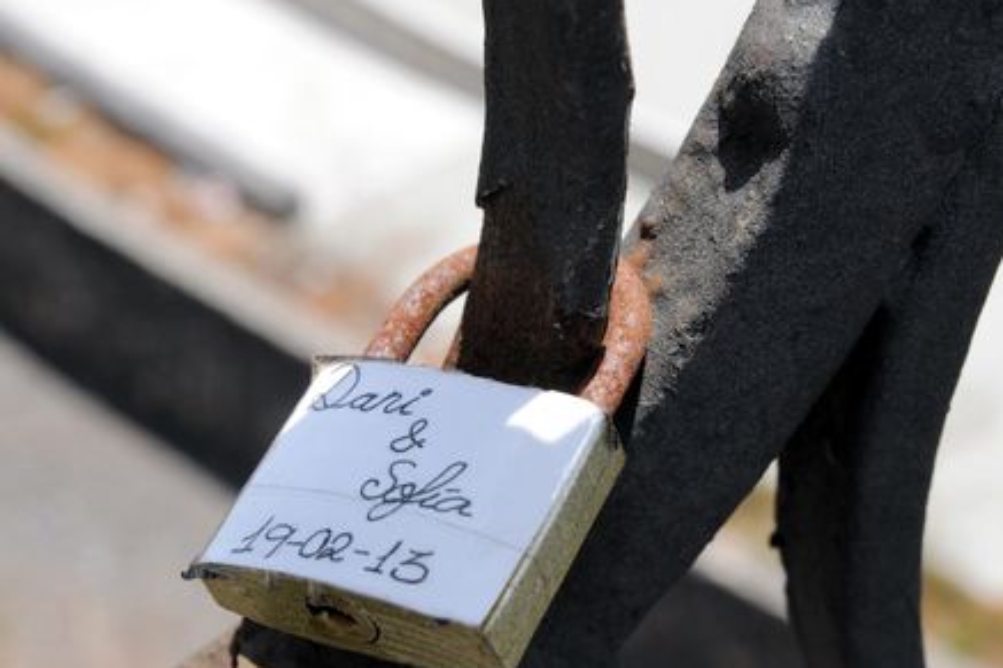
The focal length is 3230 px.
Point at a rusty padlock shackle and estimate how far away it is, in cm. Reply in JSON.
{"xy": [460, 281], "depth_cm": 40.1}
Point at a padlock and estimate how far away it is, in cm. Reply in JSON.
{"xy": [425, 496], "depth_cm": 37.3}
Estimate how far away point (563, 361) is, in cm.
39.1
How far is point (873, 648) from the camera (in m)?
0.463
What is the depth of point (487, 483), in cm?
37.2
